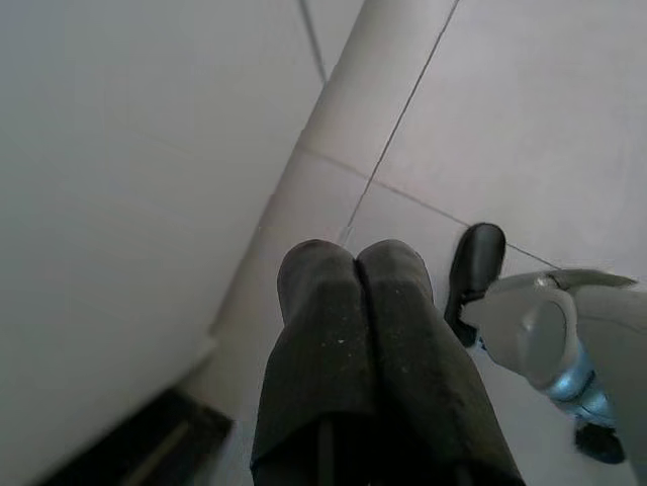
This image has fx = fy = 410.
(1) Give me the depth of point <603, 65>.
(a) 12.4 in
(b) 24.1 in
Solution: b
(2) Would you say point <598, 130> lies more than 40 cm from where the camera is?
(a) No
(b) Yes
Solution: b
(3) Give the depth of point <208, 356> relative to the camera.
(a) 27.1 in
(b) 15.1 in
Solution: a
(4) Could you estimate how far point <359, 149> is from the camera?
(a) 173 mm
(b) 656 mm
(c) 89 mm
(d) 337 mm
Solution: b
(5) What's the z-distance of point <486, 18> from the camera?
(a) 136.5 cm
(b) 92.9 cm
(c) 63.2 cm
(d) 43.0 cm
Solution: c
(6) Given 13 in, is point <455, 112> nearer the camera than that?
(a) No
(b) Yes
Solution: a
